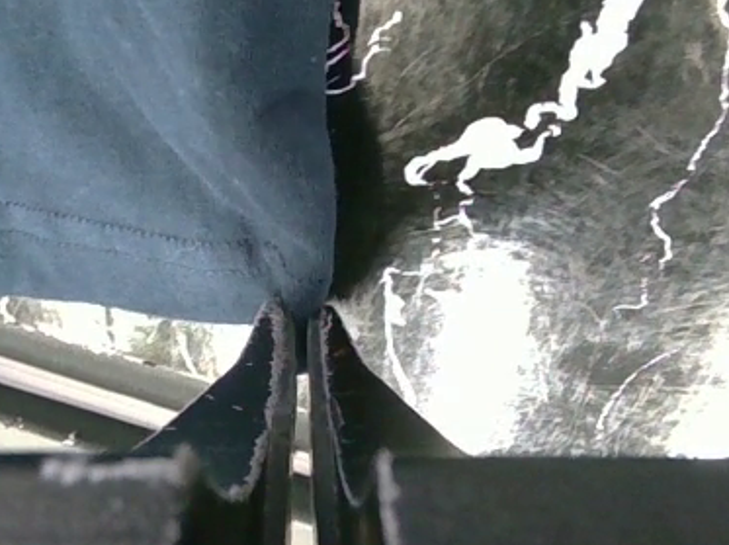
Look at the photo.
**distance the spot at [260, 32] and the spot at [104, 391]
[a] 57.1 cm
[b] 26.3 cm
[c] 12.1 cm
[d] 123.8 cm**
c

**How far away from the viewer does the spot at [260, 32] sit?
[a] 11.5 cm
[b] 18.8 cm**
a

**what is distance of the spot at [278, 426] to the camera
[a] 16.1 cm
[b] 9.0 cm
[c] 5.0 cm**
b

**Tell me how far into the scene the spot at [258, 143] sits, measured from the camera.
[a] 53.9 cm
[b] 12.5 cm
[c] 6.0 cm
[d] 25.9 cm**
b

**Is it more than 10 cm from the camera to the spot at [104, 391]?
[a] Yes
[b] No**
a

